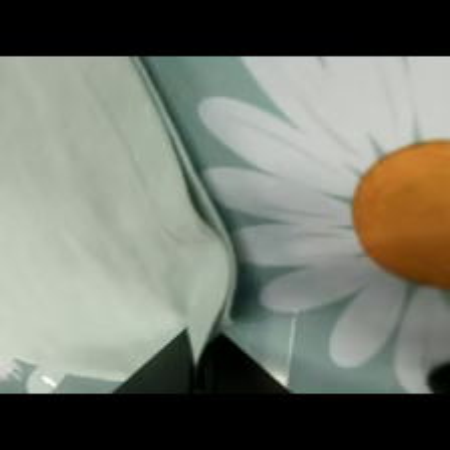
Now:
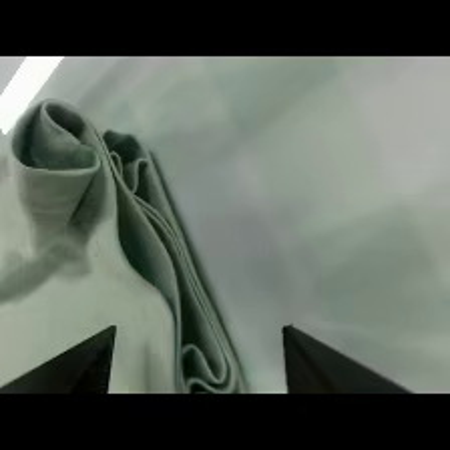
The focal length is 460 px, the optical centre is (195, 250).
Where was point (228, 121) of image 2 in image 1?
out of view
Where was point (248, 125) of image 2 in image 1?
out of view
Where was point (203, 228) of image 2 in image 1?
out of view
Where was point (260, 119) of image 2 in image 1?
out of view
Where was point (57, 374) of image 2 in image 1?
on the gripper
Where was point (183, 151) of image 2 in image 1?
out of view
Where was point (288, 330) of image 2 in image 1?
on the gripper
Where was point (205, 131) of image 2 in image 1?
out of view
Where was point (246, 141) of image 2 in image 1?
out of view
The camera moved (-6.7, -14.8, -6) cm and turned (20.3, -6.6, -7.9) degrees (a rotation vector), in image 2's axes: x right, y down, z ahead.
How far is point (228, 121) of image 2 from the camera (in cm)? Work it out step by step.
Match in image 1: out of view, so can't triangulate
Estimated depth ~ 16.5 cm
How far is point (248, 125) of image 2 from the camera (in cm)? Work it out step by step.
Match in image 1: out of view, so can't triangulate
Estimated depth ~ 16.1 cm
